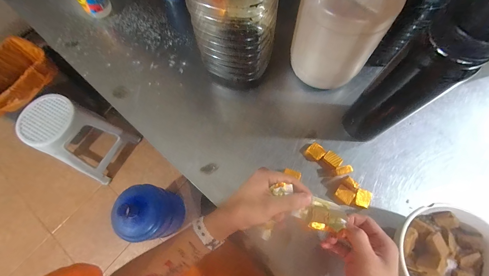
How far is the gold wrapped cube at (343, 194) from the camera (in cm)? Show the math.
Edges: (335, 190), (353, 201)
Actual size ≈ 3.6 cm
Size in the image = √((353 - 335)² + (201 - 190)²) = 21 px
Focal length ≈ 220 px
Distance from the camera = focal length × actual size / size in the image = 220 × 3.6 / 21 = 37.7 cm
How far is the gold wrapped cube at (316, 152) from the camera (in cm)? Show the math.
Edges: (308, 145), (322, 157)
Actual size ≈ 3.4 cm
Size in the image = √((322 - 308)² + (157 - 145)²) = 18 px
Distance from the camera = focal length × actual size / size in the image = 220 × 3.4 / 18 = 41.6 cm
